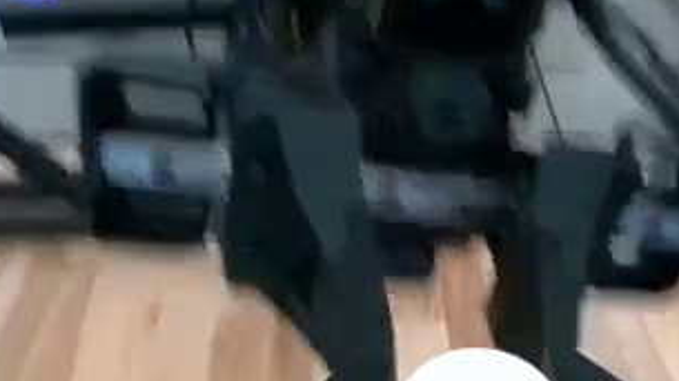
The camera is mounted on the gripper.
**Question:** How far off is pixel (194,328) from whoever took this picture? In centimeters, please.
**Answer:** From where the picture was taken, pixel (194,328) is about 54.4 cm away.

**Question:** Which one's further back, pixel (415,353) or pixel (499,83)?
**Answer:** Of the pair pixel (415,353) and pixel (499,83), the one farther out is pixel (415,353).

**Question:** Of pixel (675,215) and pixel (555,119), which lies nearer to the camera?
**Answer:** Comparing how far pixel (675,215) and pixel (555,119) are from the camera, the nearer is pixel (675,215).

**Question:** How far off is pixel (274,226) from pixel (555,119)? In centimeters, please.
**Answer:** The distance separating pixel (555,119) and pixel (274,226) is roughly 260.0 cm.

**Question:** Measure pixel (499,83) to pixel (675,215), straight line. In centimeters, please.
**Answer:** In the real scene, pixel (499,83) and pixel (675,215) are separated by 6.7 cm, point to point.

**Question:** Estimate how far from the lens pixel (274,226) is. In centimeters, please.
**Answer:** In camera coordinates, pixel (274,226) has a depth of 18.5 cm.

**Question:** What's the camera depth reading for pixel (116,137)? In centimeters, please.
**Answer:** From the lens, pixel (116,137) is about 19.5 cm away.

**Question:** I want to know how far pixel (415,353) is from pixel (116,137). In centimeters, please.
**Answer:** Measured in 3D, the distance from pixel (415,353) to pixel (116,137) is 37.1 cm.

